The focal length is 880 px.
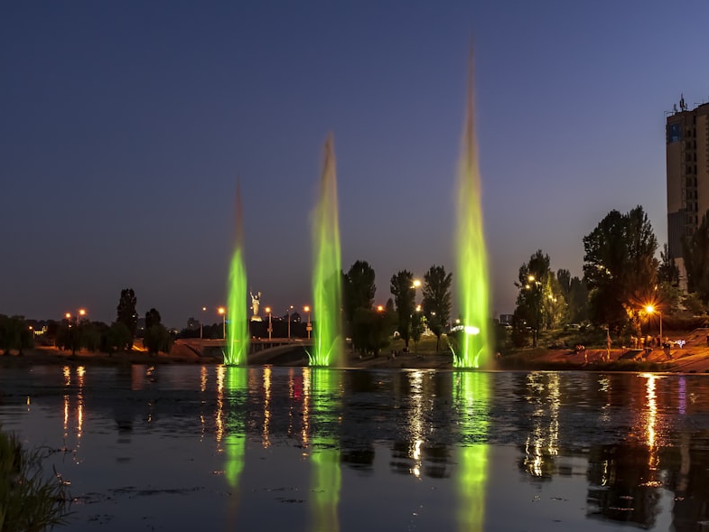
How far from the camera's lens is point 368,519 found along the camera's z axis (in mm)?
10085

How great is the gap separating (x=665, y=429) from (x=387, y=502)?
479 inches

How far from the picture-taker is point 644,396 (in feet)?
115

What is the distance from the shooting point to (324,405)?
101ft

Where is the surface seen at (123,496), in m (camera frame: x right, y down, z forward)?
(-3.07, 3.06, 11.74)

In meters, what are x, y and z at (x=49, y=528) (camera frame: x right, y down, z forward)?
(-3.35, 2.89, 9.70)

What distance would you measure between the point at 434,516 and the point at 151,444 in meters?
9.14

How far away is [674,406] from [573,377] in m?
33.0

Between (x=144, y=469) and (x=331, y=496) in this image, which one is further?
(x=144, y=469)

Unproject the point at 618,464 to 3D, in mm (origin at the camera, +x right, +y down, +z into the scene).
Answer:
(4402, 3317, 14645)

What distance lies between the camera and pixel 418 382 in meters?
51.3

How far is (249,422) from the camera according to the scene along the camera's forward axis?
23545 millimetres

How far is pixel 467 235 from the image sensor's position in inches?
2650

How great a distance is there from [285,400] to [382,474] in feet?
65.6

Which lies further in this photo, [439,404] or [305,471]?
[439,404]

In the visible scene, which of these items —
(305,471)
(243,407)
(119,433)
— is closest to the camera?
(305,471)

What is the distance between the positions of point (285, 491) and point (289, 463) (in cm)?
294

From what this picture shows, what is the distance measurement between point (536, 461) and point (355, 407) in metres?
14.3

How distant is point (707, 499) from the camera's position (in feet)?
36.9

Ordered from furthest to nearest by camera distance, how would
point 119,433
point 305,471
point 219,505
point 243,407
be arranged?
point 243,407 → point 119,433 → point 305,471 → point 219,505

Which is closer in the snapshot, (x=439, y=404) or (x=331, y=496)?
(x=331, y=496)

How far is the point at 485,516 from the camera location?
10312 millimetres

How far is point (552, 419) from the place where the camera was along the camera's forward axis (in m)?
24.2
